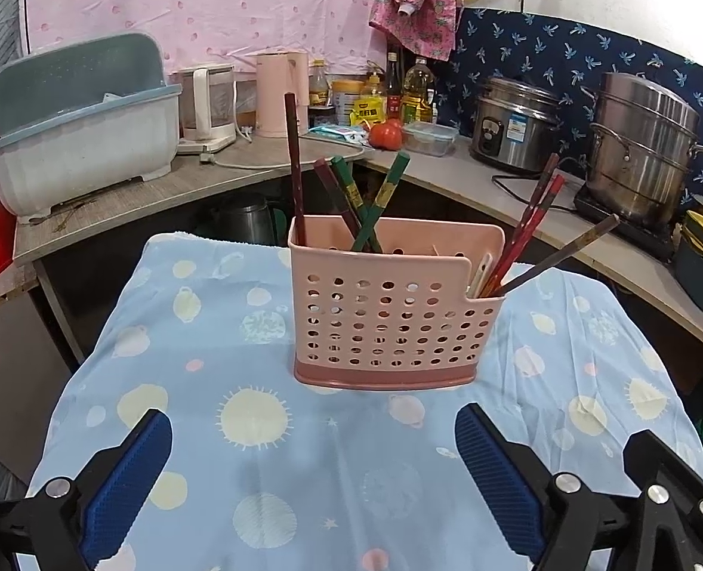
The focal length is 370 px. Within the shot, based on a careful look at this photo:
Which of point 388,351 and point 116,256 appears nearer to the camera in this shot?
point 388,351

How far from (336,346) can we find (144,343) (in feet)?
0.713

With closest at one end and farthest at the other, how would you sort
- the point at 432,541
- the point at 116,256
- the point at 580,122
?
the point at 432,541 < the point at 116,256 < the point at 580,122

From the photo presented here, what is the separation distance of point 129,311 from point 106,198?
0.316m

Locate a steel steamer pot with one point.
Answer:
[641,146]

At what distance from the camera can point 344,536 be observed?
0.222 metres

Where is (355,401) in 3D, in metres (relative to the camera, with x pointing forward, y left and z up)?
(0.329, -0.005, -0.107)

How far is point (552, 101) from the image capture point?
2.670 feet

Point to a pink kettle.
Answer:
(280,92)

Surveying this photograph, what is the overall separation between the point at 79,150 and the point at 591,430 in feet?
2.732

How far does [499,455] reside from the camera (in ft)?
0.279

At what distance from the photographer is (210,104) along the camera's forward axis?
29.18 inches

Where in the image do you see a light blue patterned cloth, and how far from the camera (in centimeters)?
[310,513], 23.6 centimeters

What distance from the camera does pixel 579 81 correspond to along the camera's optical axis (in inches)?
33.96

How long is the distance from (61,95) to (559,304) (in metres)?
1.007

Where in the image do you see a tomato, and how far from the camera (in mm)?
(386, 134), 956 mm

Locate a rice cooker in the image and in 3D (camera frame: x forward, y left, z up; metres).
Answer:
[513, 122], at (0.848, -0.441, 0.434)

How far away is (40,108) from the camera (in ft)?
1.644

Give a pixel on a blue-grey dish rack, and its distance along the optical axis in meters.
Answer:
(83, 137), 0.471 meters

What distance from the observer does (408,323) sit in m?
0.300

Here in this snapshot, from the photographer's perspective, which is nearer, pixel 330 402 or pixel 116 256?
pixel 330 402

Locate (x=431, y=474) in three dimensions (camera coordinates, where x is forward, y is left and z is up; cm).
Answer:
(26.9, -6.9, -15.4)

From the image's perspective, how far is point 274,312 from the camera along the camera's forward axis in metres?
0.420
